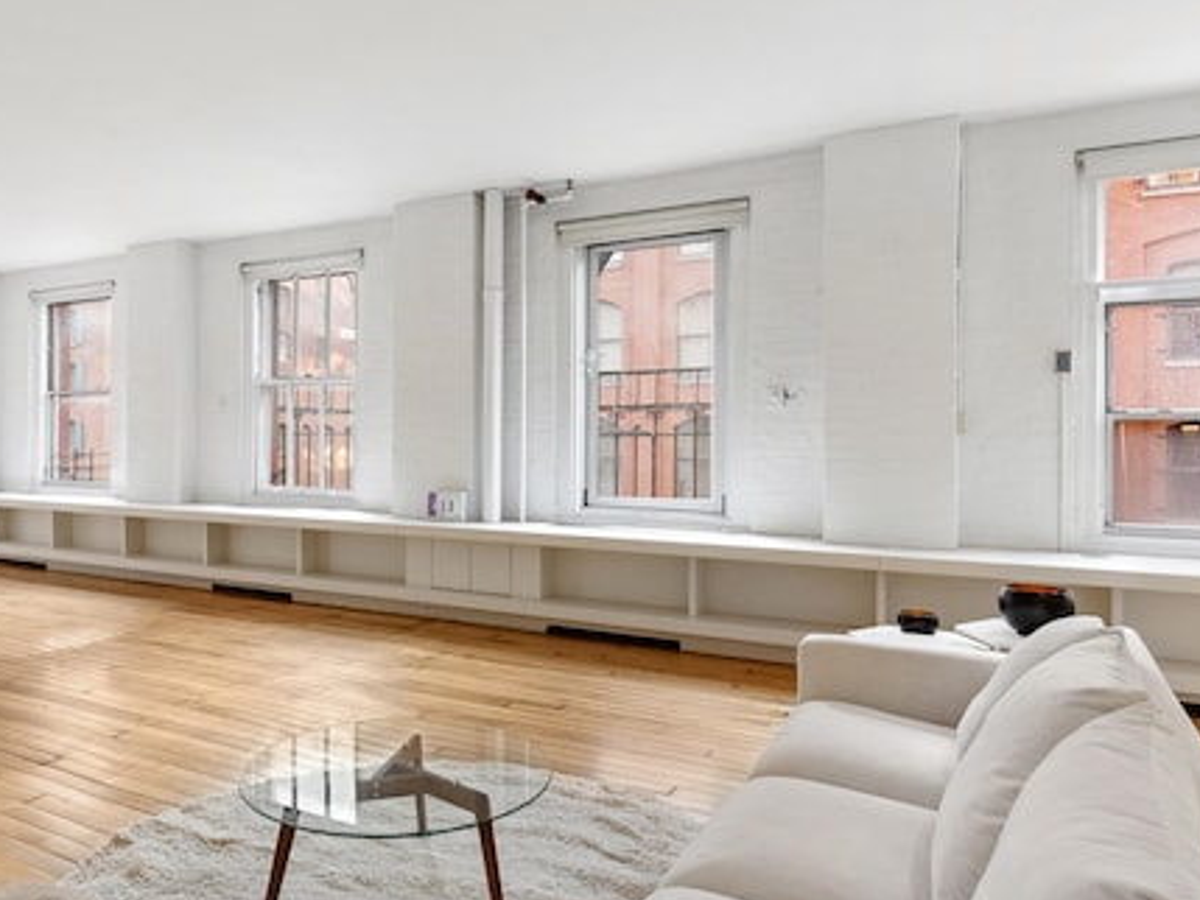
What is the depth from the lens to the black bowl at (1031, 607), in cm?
297.9
